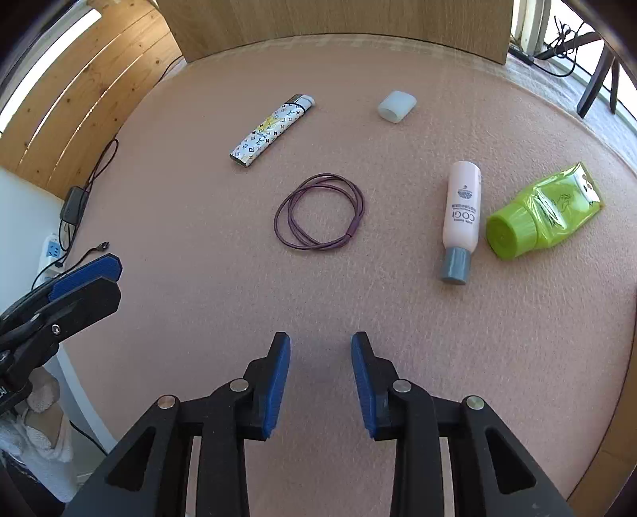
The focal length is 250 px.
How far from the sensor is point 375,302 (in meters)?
0.136

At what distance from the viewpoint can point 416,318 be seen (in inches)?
5.05

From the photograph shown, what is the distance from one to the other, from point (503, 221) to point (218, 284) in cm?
18.6

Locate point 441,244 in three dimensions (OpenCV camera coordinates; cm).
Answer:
(7.2, -1.9, 13.3)

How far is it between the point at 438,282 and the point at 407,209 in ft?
0.159

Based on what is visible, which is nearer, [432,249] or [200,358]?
[432,249]

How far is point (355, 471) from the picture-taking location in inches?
4.55

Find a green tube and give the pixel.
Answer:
(543, 211)

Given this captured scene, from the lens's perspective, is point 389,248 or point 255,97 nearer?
point 389,248

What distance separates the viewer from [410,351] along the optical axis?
0.411ft

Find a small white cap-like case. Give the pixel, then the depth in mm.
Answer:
[397, 105], 149 mm

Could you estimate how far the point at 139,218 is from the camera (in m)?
0.210

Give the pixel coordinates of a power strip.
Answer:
(52, 254)

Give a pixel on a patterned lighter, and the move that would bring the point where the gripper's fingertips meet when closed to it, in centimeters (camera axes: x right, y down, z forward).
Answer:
[272, 131], offset (-3.9, -15.1, 3.8)

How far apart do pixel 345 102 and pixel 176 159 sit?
0.607 ft

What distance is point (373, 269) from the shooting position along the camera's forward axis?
0.460 feet

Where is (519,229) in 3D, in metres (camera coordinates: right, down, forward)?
(0.109, -0.026, 0.100)

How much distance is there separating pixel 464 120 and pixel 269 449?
28.5cm

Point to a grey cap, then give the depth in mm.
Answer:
[456,266], 116 mm

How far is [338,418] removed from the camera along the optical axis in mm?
126

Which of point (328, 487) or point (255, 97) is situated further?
point (255, 97)

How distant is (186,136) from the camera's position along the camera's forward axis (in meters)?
0.222
